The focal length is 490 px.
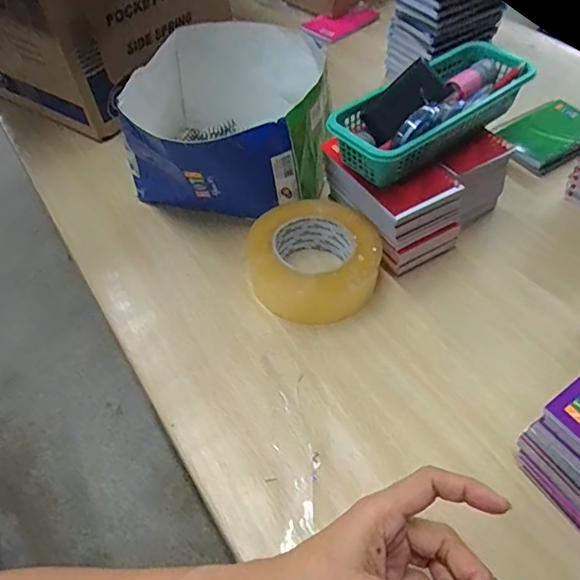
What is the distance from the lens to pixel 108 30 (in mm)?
646

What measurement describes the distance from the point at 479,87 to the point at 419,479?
41.7 cm

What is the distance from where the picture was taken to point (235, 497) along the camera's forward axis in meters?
0.385

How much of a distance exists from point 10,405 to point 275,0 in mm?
1353

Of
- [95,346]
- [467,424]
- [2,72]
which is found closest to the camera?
[467,424]

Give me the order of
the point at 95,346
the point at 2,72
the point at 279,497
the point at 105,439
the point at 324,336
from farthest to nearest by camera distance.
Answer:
the point at 95,346 > the point at 105,439 > the point at 2,72 > the point at 324,336 > the point at 279,497

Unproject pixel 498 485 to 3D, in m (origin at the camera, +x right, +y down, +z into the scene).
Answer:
(0.166, 0.156, 0.387)

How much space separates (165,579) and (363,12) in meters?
0.988

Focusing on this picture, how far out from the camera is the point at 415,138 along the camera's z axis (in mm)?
443

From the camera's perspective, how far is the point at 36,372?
1.578 meters

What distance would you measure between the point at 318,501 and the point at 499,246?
1.149 feet

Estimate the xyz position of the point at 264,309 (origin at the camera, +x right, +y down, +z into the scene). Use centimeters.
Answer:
(-2.7, 2.1, 50.6)

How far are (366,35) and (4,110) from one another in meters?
0.637

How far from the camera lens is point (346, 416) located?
16.93 inches

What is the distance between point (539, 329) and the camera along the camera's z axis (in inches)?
19.07

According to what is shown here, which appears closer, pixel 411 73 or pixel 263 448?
pixel 263 448

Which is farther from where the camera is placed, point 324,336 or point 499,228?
point 499,228

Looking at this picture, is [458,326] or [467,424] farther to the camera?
[458,326]

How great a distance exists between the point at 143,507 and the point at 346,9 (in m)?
1.242

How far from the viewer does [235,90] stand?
2.201 ft

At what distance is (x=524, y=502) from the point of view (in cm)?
37.7

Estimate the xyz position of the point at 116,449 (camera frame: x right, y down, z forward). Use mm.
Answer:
(-496, 456, 1396)

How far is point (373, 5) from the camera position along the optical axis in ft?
3.145
